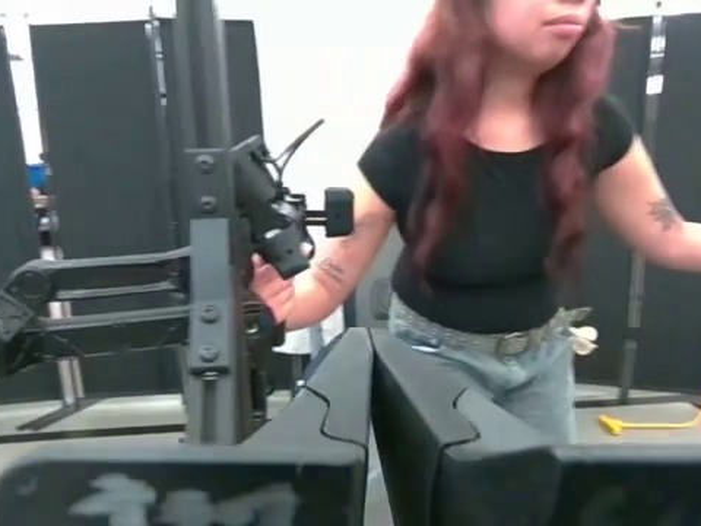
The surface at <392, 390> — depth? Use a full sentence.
Along the camera's viewing axis, the surface at <392, 390> is 0.08 metres out.
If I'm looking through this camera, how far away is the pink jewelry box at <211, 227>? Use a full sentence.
I don't see the pink jewelry box anywhere in the frame.
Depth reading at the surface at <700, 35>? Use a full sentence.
The depth at the surface at <700, 35> is 1.99 metres.
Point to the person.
<492, 219>
